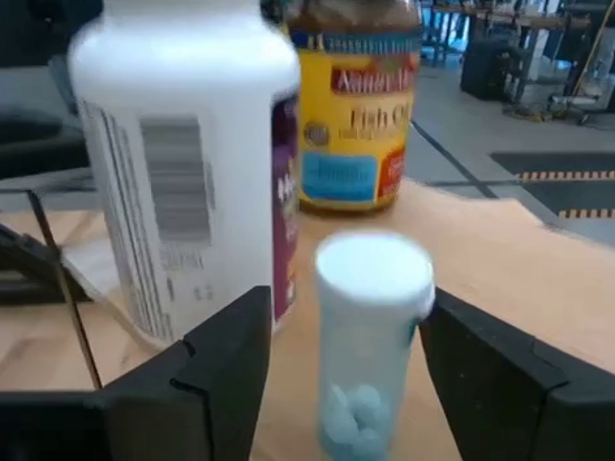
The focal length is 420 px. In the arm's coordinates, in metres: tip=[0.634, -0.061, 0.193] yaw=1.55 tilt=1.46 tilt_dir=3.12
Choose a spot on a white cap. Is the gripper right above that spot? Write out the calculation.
White cap: at (374, 271)
Going straight down, the gripper lands at: (350, 298)
Offset right in the image ≈ 0.003 m
Offset up in the image ≈ -0.008 m (measured parallel to the ground, though from here the point appears above the landing spot)
Image right, in the arm's axes = (cos(yaw), sin(yaw)) = (cos(1.55), sin(1.55)) = (0.021, 1.000)
Image up, in the arm's axes = (-sin(yaw), cos(yaw)) = (-1.000, 0.021)
Move = offset right × image right + offset up × image up = 0.003 × (0.021, 1.000) + (-0.008) × (-1.000, 0.021) = (0.008, 0.003) m
Goal = tip + move = (0.634, -0.061) + (0.008, 0.003) = (0.642, -0.058) m
Length of the move = √(0.008² + 0.003²) = 0.009 m
Lined up (within 0.02 m)? 0.009 < 0.02, so yes
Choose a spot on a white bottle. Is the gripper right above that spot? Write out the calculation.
White bottle: at (184, 68)
Going straight down, the gripper lands at: (350, 298)
Offset right in the image ≈ -0.041 m
Offset up in the image ≈ 0.016 m
Image right, in the arm's axes = (cos(yaw), sin(yaw)) = (cos(1.55), sin(1.55)) = (0.021, 1.000)
Image up, in the arm's axes = (-sin(yaw), cos(yaw)) = (-1.000, 0.021)
Move = offset right × image right + offset up × image up = -0.041 × (0.021, 1.000) + 0.016 × (-1.000, 0.021) = (-0.017, -0.041) m
Goal = tip + move = (0.634, -0.061) + (-0.017, -0.041) = (0.617, -0.102) m
Length of the move = √((-0.017)² + (-0.041)²) = 0.044 m
Lined up (within 0.02 m)? 0.044 ≥ 0.02, so no
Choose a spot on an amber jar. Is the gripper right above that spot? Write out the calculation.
Amber jar: at (355, 30)
Going straight down, the gripper lands at: (350, 298)
Offset right in the image ≈ 0.008 m
Offset up in the image ≈ 0.119 m
Image right, in the arm's axes = (cos(yaw), sin(yaw)) = (cos(1.55), sin(1.55)) = (0.021, 1.000)
Image up, in the arm's axes = (-sin(yaw), cos(yaw)) = (-1.000, 0.021)
Move = offset right × image right + offset up × image up = 0.008 × (0.021, 1.000) + 0.119 × (-1.000, 0.021) = (-0.119, 0.010) m
Goal = tip + move = (0.634, -0.061) + (-0.119, 0.010) = (0.515, -0.051) m
Length of the move = √((-0.119)² + 0.010²) = 0.119 m
Lined up (within 0.02 m)? 0.119 ≥ 0.02, so no
